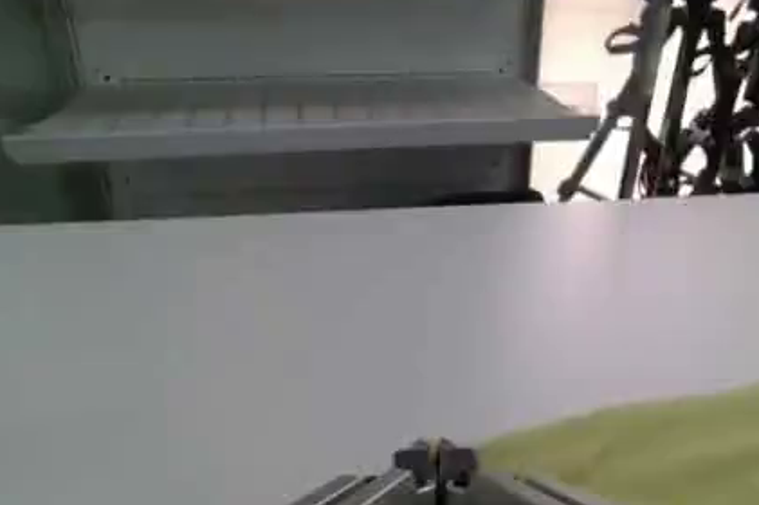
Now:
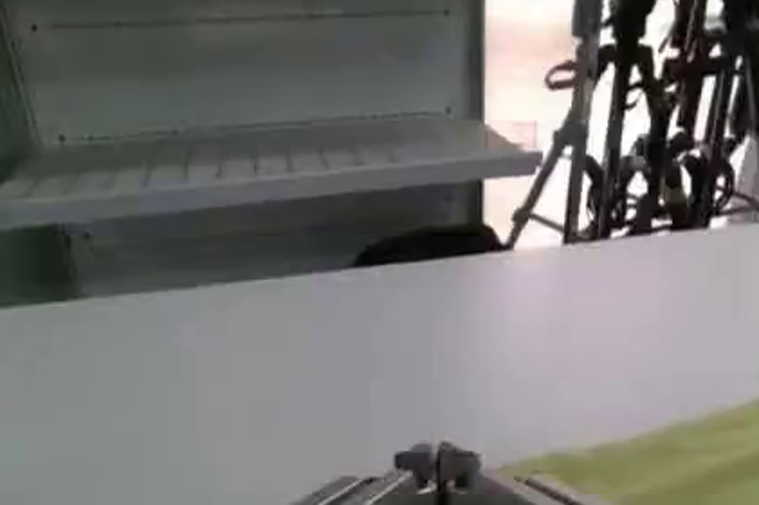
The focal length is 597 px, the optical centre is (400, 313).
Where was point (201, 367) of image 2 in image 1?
[238, 295]
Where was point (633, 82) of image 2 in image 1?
[702, 47]
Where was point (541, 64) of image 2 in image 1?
[602, 26]
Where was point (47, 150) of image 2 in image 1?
[92, 88]
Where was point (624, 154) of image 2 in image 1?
[684, 126]
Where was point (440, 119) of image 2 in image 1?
[491, 78]
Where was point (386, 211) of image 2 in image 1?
[429, 173]
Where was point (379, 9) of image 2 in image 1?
out of view
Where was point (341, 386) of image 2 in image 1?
[386, 324]
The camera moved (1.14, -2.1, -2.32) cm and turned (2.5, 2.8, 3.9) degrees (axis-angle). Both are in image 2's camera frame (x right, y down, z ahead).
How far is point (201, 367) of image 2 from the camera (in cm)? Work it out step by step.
Match in image 1: (238, 295)
Lens distortion: small
Corrected for the turn = (238, 295) rotated by (-2.5, -2.8, -3.9) degrees = (206, 333)
Shift in y = 333 − 367 = -34 px
Pixels from centre = 333 − 313 = 20 px
Depth = (focal length × move down − pixels from centre × move ahead) / shift = (597 × (-2.1) − 20 × (-2.32)) / (-34) = (-1253.7 − (-46.4)) / (-34) = -1207.3 / (-34) = 35.5 cm
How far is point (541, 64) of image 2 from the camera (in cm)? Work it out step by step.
Match in image 1: (602, 26)
Lens distortion: small
Corrected for the turn = (602, 26) rotated by (-2.5, -2.8, -3.9) degrees = (548, 50)
Shift in y = 50 − 64 = -14 px
Pixels from centre = 50 − 313 = -263 px
Depth = (focal length × move down − pixels from centre × move ahead) / shift = (597 × (-2.1) − (-263) × (-2.32)) / (-14) = (-1253.7 − 610.16) / (-14) = -1863.86 / (-14) = 133.1 cm
